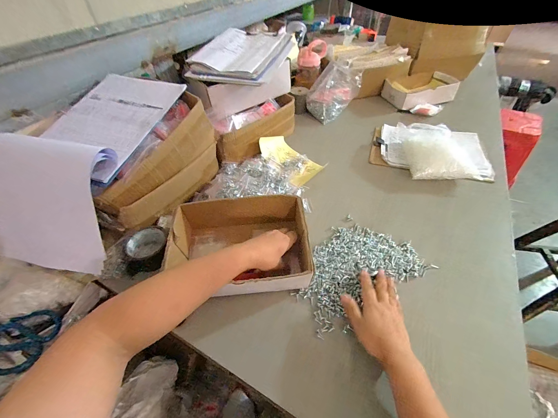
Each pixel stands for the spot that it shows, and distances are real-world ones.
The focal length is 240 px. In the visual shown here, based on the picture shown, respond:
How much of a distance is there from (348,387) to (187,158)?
0.558 meters

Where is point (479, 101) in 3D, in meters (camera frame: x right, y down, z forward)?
(1.089, -0.585, 1.322)

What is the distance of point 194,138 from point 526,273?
184.7 cm

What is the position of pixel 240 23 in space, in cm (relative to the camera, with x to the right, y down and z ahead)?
(-17.0, -80.9, 106.2)

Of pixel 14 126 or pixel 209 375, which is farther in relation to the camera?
pixel 209 375

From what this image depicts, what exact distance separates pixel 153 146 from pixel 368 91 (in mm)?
945

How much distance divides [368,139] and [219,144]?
0.511 meters

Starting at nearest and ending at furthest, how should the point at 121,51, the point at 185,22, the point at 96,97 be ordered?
the point at 96,97, the point at 121,51, the point at 185,22

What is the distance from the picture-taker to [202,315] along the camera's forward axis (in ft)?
1.494

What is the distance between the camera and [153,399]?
0.626 meters

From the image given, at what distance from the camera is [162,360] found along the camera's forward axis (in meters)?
0.704

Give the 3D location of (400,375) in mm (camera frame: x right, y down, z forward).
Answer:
(161, 221, 322)

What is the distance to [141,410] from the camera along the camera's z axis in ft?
1.971

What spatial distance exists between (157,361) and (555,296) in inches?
60.53

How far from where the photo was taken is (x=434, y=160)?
2.116ft

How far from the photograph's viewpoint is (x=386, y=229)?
590 mm

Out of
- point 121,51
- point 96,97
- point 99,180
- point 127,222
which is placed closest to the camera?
point 99,180

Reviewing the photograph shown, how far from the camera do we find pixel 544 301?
1.062m

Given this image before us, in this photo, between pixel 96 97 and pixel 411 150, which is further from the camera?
pixel 411 150

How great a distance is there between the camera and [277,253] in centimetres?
41.7

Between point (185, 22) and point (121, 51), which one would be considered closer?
point (121, 51)

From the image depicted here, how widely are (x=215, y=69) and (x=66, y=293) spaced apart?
0.665 m

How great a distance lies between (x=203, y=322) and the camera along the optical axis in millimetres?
450
